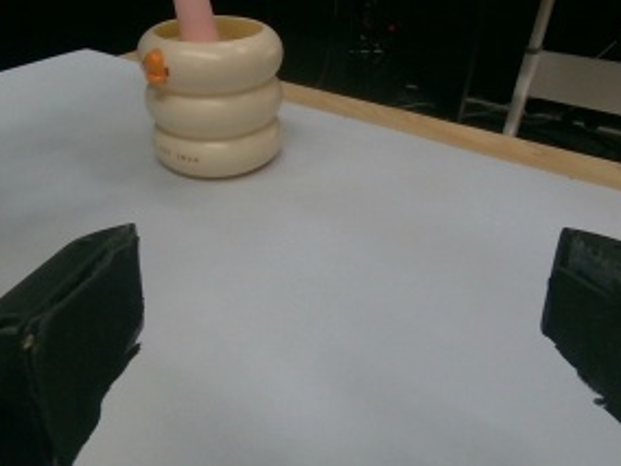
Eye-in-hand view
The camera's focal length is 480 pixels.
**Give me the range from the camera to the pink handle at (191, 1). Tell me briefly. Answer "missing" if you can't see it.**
From the viewpoint of this photo, the pink handle at (191, 1) is 31.1 centimetres away.

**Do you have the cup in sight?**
yes

